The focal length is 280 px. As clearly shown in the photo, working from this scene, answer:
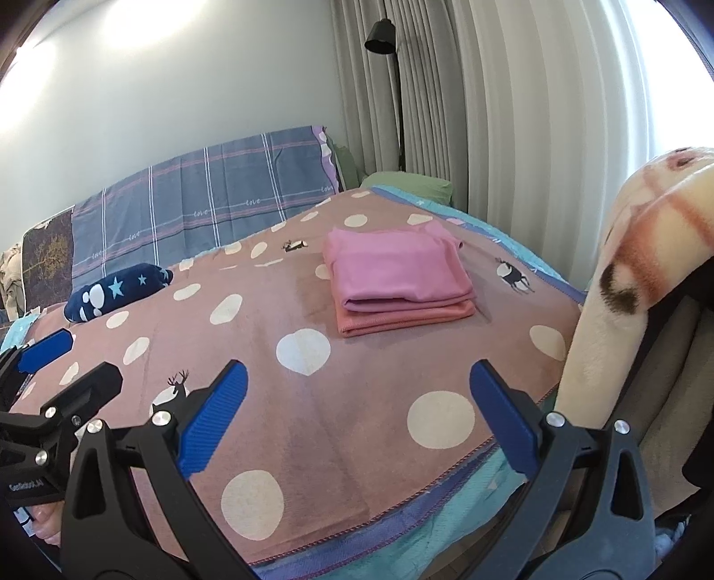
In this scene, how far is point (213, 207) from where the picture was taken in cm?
107.7

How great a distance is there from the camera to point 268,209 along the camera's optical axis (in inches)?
45.79

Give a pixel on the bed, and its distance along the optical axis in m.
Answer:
(357, 424), 0.238 m

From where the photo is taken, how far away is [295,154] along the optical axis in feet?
4.07

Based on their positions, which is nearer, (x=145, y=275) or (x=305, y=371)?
(x=305, y=371)

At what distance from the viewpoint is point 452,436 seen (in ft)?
0.70

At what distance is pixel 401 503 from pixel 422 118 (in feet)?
4.00

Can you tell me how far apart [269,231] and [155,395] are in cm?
78.7

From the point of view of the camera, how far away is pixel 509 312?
1.205 ft

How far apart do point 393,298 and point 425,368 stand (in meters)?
0.10

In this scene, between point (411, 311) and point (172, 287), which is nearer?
point (411, 311)

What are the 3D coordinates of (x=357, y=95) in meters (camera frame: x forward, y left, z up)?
(1.302, 0.002, 1.074)

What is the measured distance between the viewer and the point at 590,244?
61.7 cm

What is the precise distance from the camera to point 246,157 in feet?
3.80

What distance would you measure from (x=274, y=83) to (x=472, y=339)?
1.63 metres

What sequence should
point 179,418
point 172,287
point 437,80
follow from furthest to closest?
1. point 437,80
2. point 172,287
3. point 179,418

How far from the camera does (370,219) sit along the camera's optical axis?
786 mm

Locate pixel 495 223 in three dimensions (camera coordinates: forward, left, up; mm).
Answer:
(950, -532, 232)
